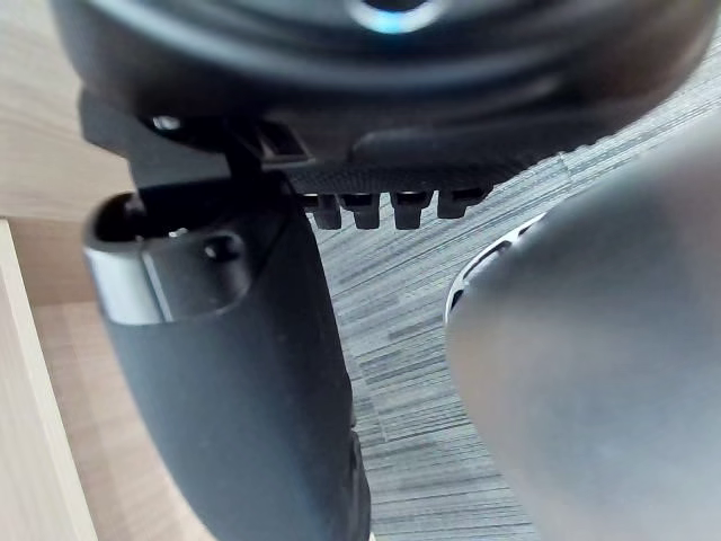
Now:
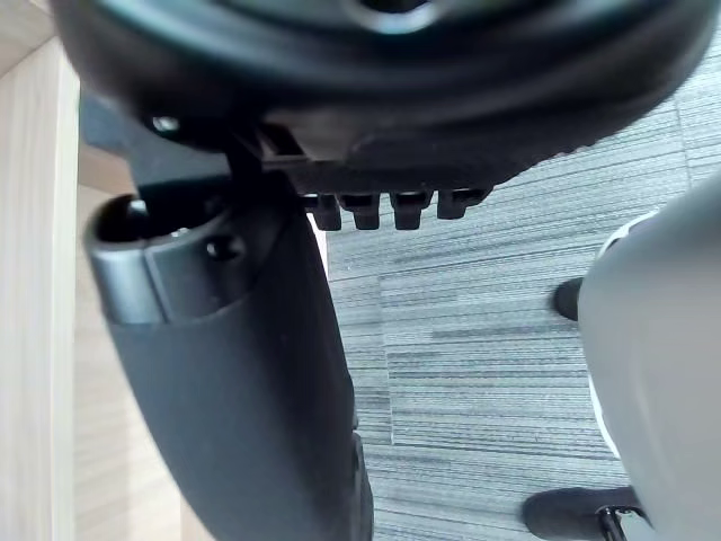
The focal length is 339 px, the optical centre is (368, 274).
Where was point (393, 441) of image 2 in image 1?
[386, 438]
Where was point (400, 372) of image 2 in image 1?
[374, 377]
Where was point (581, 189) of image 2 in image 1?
hidden
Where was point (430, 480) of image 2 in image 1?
[426, 464]
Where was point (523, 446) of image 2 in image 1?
hidden
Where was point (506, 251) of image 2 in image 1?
[424, 247]
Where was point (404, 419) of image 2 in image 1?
[390, 417]
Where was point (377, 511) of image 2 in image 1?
[392, 503]
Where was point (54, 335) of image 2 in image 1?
[48, 441]
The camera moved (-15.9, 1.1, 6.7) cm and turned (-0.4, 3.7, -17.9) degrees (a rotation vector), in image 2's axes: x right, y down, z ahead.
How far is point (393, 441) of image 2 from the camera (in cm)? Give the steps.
In image 1: (386, 438)
Lens distortion: small
Without the rotation = (386, 438) rotated by (0.4, -3.7, 17.9) degrees = (314, 430)
Parallax in x = 314 - 393 = -79 px
Pixels from centre = 314 - 368 = -54 px
Depth = (focal length * move right - pixels from centre * move ahead) / parallax = (339 * (-15.9) - (-54) * 6.7) / (-79) = (-5390.1 - (-361.8)) / (-79) = -5028.3 / (-79) = 63.6 cm
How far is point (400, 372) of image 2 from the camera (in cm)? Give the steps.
In image 1: (374, 377)
Lens distortion: small
Without the rotation = (374, 377) rotated by (0.4, -3.7, 17.9) degrees = (321, 368)
Parallax in x = 321 - 400 = -79 px
Pixels from centre = 321 - 368 = -47 px
Depth = (focal length * move right - pixels from centre * move ahead) / parallax = (339 * (-15.9) - (-47) * 6.7) / (-79) = (-5390.1 - (-314.9)) / (-79) = -5075.2 / (-79) = 64.2 cm
